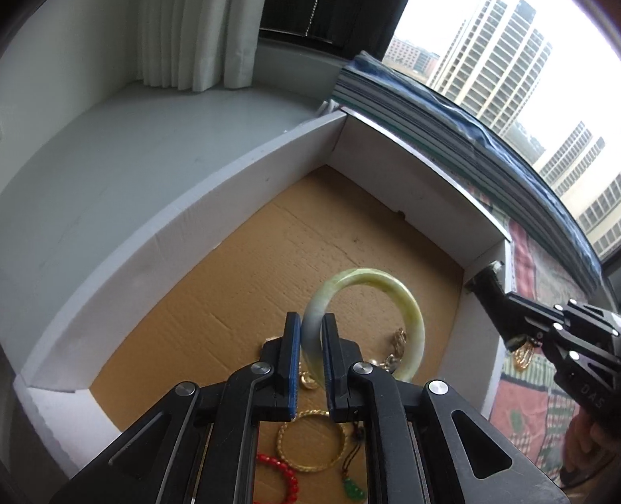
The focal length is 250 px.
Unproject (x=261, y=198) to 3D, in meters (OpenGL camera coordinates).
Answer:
(-0.057, 0.063, -0.280)

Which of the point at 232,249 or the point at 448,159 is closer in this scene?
the point at 232,249

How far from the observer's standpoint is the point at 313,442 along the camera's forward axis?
17.9 cm

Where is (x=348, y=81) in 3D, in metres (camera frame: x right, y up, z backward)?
(0.085, 0.381, -0.449)

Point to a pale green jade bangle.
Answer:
[391, 289]

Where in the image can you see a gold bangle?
(313,444)

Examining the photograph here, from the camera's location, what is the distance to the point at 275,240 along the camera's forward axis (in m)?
0.282

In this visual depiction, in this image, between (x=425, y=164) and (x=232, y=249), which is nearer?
(x=232, y=249)

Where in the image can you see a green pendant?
[353, 490]

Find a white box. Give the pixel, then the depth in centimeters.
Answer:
[191,217], 17.9 centimeters

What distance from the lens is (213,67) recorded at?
42.8 centimetres

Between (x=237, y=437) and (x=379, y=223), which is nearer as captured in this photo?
(x=237, y=437)

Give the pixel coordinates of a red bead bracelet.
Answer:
(279,484)

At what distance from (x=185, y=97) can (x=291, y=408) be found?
2.063 ft

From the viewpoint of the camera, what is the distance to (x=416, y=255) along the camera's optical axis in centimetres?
33.1

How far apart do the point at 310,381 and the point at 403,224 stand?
262mm

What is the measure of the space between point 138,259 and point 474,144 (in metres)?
0.635

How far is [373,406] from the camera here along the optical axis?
6.0 cm

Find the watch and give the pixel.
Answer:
[497,266]

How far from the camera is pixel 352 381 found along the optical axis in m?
0.074

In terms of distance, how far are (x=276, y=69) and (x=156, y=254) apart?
55.5cm

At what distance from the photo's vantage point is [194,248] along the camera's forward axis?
216 millimetres

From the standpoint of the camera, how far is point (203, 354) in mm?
199
